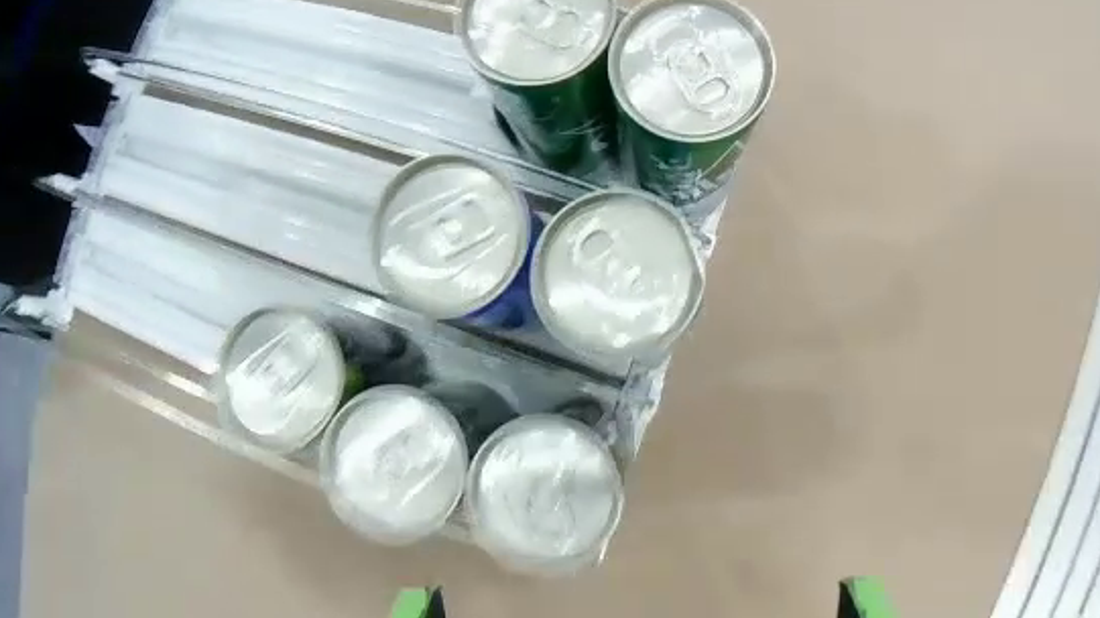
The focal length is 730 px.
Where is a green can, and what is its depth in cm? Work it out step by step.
Position in the image: (692, 59)
Edges: (611, 57), (754, 126)
Size in the image = √((754 - 611)² + (126 - 57)²) = 159 px
Physical size ≈ 4.9 cm
Distance = focal length · physical size / size in the image = 730 · 4.9 / 159 = 22.5 cm
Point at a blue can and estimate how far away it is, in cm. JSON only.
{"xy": [458, 230], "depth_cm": 21.8}
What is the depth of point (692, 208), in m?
0.345
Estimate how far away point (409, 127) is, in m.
0.350
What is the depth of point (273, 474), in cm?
36.2
